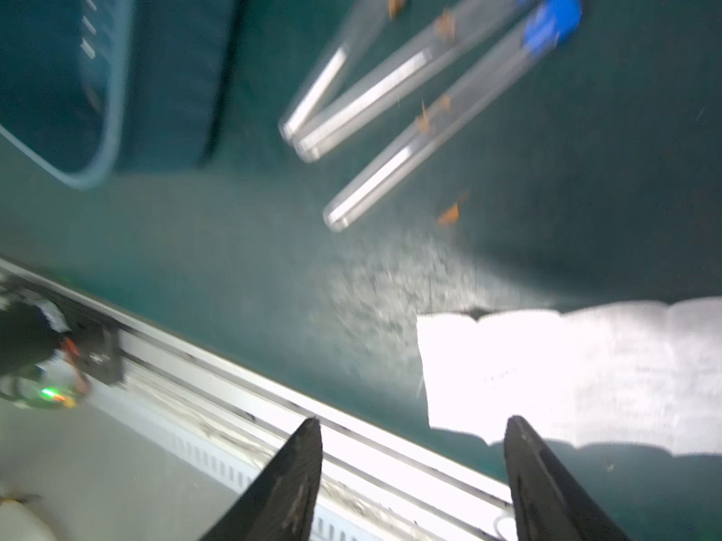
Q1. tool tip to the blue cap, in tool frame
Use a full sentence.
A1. Your fingertips get to the blue cap if you move the hand 6.5 centimetres to the right, 12.0 centimetres up and 10.6 centimetres forward.

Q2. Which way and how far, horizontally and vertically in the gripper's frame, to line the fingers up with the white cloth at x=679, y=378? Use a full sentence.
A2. The sideways and vertical offset from the gripper's axis to the white cloth at x=679, y=378 is 13.1 centimetres to the right and 2.4 centimetres down.

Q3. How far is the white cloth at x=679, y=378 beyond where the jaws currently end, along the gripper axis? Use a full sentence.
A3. Along the tool axis, the white cloth sits beyond the tool tip by 4.7 centimetres.

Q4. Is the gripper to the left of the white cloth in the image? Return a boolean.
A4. True

